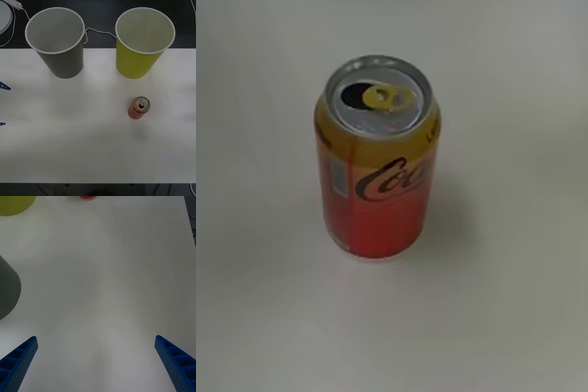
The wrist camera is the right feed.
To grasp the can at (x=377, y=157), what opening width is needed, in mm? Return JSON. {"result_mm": 60}
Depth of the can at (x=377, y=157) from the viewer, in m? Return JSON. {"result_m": 0.300}
